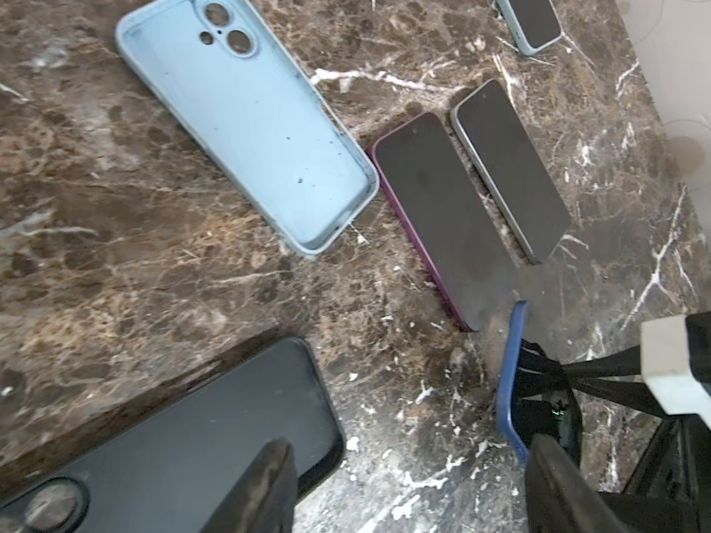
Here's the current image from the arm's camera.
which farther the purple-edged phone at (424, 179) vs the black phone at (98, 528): The purple-edged phone
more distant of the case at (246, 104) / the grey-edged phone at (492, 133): The grey-edged phone
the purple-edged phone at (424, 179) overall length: 14.5 centimetres
